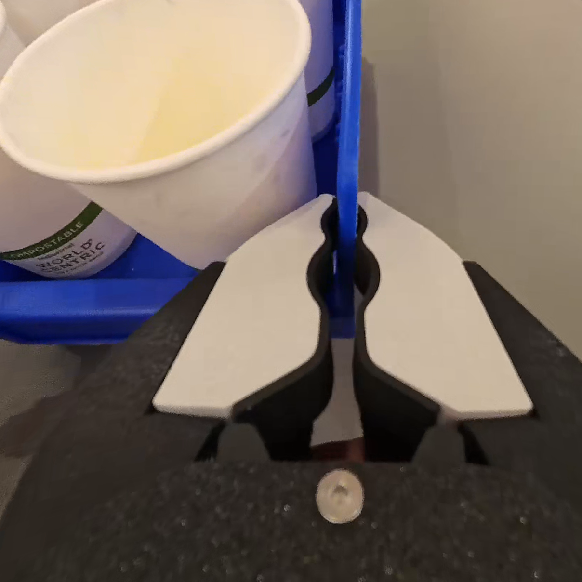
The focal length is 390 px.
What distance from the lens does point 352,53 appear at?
11.9cm

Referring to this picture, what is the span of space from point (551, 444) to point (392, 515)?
0.028 metres

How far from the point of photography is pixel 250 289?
8.9 centimetres

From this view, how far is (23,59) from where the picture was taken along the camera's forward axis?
11.9cm

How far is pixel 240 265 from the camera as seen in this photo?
0.316 ft

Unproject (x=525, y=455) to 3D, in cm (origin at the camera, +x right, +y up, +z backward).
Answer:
(3.5, -2.3, -5.8)

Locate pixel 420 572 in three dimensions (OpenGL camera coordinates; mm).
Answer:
(15, -30, -47)

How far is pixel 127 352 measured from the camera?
0.080m

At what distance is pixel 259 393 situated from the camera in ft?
0.231

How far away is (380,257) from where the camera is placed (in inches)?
3.67

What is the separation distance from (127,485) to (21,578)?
12 mm

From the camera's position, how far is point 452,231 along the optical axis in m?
0.198

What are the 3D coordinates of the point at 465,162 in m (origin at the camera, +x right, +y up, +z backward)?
(0.108, 0.081, -0.216)

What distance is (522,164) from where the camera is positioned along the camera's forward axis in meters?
0.203
